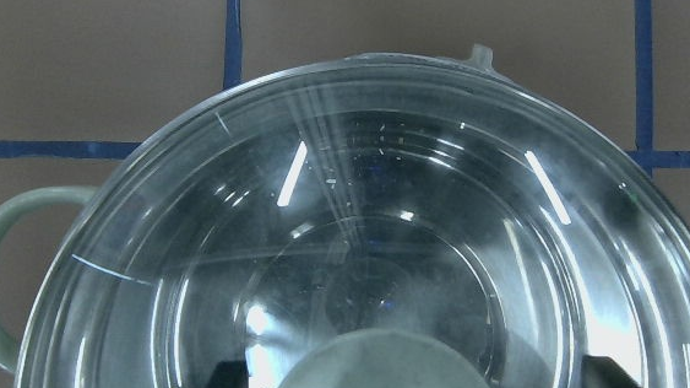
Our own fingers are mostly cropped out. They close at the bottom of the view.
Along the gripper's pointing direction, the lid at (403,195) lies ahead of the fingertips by 0.119 meters.
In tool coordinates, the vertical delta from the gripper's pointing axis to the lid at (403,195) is 0.030 meters up.
